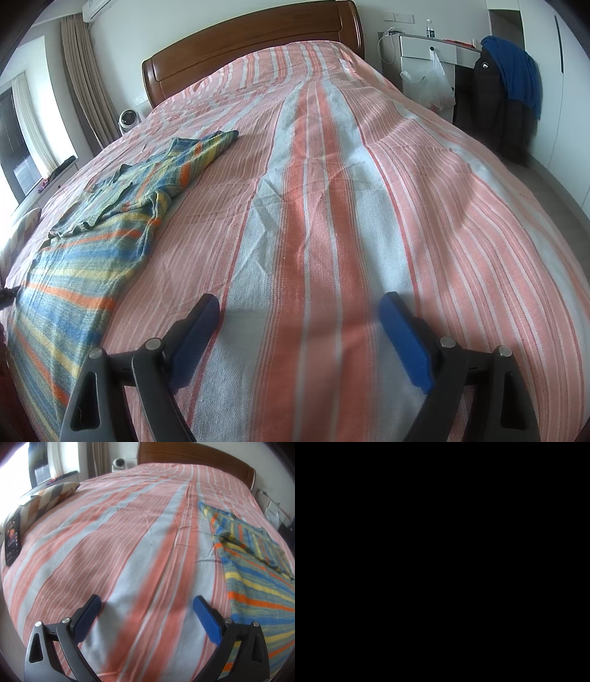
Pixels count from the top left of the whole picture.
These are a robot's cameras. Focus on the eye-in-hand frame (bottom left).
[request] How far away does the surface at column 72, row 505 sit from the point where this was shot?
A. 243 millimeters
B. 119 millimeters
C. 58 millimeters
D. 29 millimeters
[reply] A
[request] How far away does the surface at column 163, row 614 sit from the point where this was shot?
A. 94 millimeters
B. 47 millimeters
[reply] A
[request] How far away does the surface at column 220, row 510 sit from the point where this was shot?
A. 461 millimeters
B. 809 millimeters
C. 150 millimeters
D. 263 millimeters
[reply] D
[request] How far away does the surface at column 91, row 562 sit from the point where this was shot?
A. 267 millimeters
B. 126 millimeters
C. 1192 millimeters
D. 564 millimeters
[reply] B
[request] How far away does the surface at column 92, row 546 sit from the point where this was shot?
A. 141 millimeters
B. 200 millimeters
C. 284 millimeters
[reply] A
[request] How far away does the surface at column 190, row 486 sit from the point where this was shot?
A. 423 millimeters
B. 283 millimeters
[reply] A
